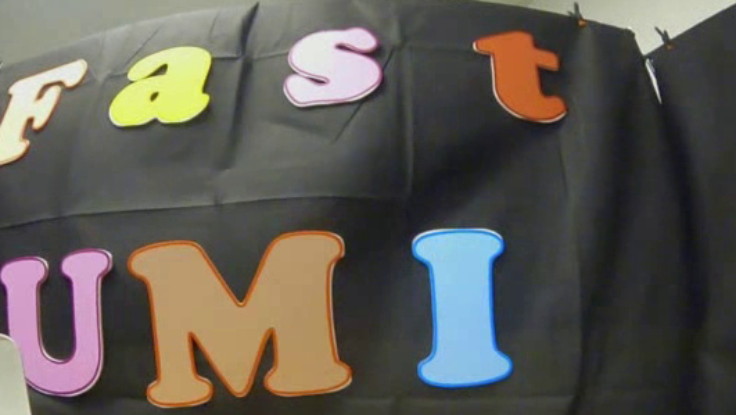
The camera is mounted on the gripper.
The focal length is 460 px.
Q1. i need the depth for the point at (101,235)
Measure in centimetres.
A1. 77.8cm

Q2. Estimate depth: the point at (326,90). Measure in centimetres.
A2. 91.2cm

Q3. Is the distance from the camera to the point at (366,89) greater than the distance to the point at (445,308)?
A3. yes

Q4. What distance separates the point at (516,176) from the camera? Measure in centimetres.
A4. 82.0cm

Q5. Find the depth of the point at (678,367). Measure in centimetres.
A5. 66.1cm

